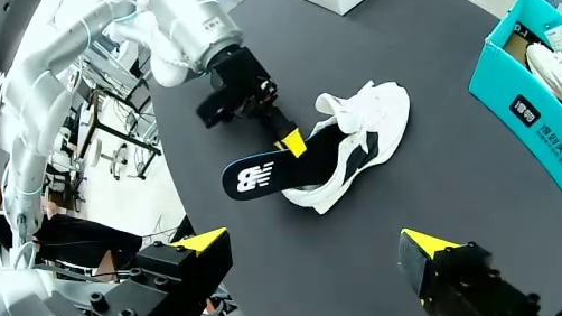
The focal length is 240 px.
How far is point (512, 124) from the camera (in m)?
0.34
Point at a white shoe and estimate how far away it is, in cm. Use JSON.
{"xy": [372, 119], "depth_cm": 37.7}
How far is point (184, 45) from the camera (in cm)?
28.3
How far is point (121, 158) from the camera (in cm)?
204.6
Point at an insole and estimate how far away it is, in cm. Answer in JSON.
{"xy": [252, 177], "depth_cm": 32.7}
